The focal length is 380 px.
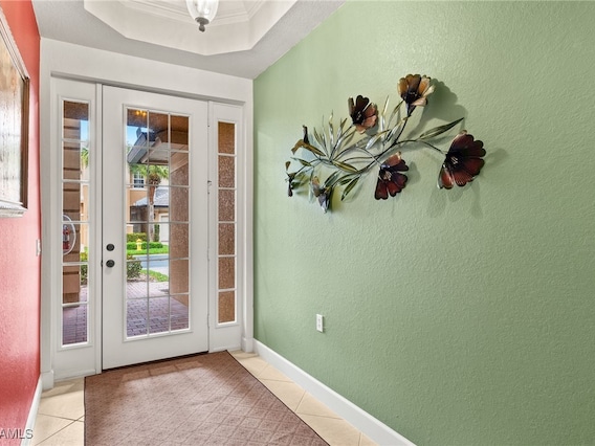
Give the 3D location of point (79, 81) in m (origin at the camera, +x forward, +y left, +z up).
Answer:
(2.88, 1.66, 1.08)

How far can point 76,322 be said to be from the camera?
2.89 metres

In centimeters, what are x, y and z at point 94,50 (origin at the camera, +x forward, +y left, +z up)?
(285, 152, 129)

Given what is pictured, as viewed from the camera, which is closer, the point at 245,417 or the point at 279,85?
the point at 245,417

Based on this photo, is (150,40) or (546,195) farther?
(150,40)

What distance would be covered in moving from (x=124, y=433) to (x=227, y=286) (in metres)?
1.53

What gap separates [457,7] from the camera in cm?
161

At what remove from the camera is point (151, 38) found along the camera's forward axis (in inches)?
108

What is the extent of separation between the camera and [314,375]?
2575 millimetres

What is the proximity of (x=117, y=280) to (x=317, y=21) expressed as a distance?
7.94 ft

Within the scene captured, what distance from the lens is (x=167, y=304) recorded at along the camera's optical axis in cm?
321

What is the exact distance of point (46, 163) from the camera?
106 inches

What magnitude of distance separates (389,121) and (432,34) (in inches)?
16.9

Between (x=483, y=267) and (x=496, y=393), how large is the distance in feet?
1.58

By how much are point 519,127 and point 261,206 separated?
88.7 inches

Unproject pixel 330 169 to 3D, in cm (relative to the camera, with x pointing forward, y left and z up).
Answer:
(244, -21, 34)

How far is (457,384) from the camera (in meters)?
1.62

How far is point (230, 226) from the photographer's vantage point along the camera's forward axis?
3.47m

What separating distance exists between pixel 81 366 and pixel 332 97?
8.79 ft

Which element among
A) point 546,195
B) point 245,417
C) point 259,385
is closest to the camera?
point 546,195

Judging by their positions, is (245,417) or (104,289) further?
(104,289)

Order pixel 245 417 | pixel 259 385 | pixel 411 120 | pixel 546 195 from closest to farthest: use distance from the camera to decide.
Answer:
pixel 546 195 → pixel 411 120 → pixel 245 417 → pixel 259 385

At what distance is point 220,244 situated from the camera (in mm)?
3424
